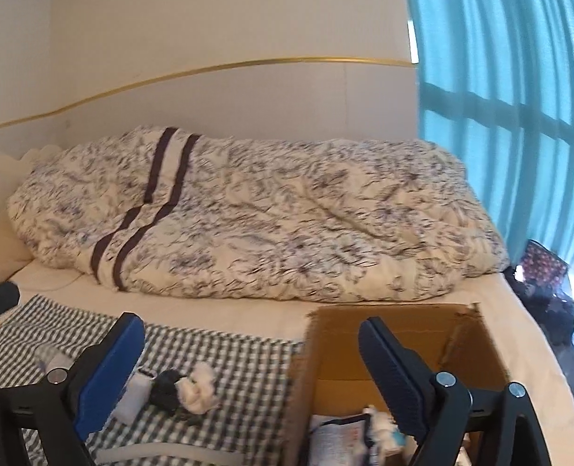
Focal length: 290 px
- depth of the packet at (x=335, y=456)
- 225mm
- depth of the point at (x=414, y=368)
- 81mm
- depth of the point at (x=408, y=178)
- 721mm
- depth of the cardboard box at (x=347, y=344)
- 360mm
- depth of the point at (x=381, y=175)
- 745mm
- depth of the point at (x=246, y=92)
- 1172mm
